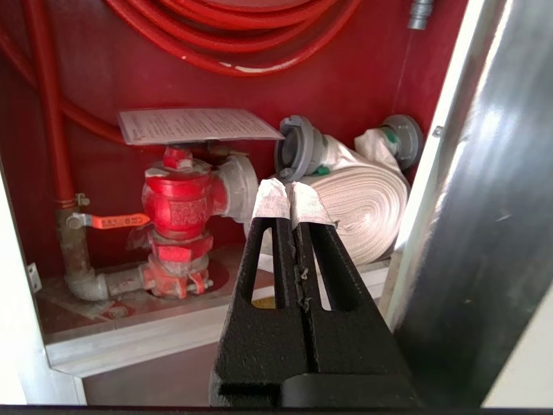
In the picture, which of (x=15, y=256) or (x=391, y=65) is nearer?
(x=15, y=256)

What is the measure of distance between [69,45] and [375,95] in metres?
0.537

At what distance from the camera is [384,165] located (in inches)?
27.33

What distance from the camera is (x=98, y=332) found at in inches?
19.76

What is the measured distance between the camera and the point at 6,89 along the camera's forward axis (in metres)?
0.460

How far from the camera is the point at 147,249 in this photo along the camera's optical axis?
679 mm

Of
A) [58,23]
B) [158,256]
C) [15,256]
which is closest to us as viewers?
[15,256]

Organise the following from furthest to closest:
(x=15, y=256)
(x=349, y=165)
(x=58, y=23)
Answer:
(x=349, y=165), (x=58, y=23), (x=15, y=256)

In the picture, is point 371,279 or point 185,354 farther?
point 371,279

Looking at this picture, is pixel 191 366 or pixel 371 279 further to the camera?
pixel 371 279

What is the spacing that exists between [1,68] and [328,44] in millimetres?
490

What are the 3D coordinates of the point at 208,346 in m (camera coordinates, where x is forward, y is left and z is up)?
(0.605, 0.113, -0.228)

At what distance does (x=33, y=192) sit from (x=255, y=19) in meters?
0.402

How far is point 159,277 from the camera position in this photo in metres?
0.583

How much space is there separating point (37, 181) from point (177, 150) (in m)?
0.218

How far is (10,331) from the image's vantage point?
436mm

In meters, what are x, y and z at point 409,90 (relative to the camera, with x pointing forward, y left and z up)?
(0.735, -0.257, 0.227)

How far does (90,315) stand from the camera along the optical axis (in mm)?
535

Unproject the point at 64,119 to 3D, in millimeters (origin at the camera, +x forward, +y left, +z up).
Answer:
(511, 301, 126)

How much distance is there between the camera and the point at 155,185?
51.3 cm

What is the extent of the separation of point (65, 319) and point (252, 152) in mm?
399

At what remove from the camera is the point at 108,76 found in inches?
20.19

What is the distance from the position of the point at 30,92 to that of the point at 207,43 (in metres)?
0.243
